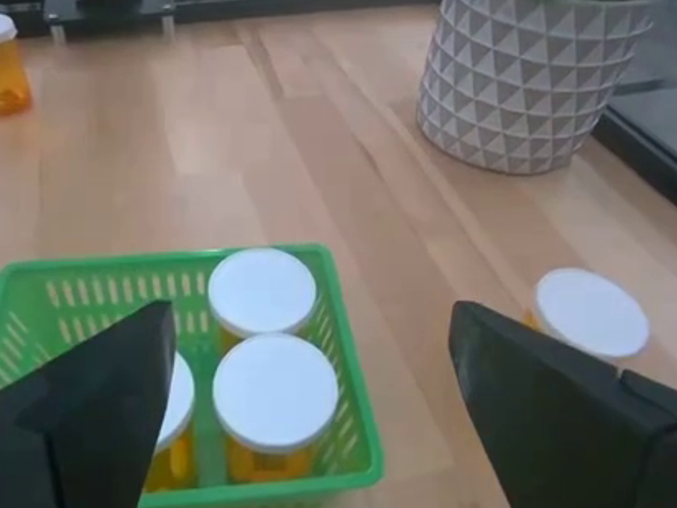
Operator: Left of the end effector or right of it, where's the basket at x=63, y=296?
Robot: The basket? left.
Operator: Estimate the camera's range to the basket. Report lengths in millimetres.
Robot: That's 252 millimetres.
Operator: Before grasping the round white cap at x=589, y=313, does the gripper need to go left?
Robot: no
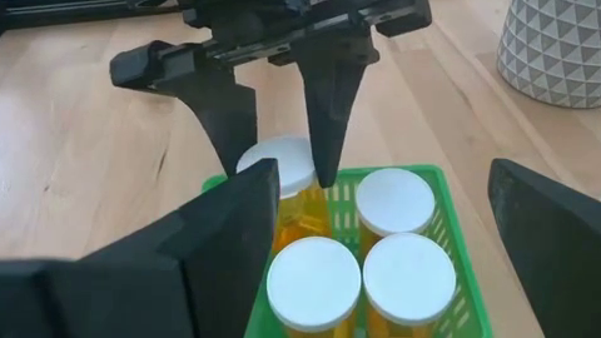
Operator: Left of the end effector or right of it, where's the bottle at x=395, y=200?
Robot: The bottle at x=395, y=200? right.
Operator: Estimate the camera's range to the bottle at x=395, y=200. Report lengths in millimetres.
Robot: That's 230 millimetres.
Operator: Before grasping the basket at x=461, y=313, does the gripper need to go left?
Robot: no
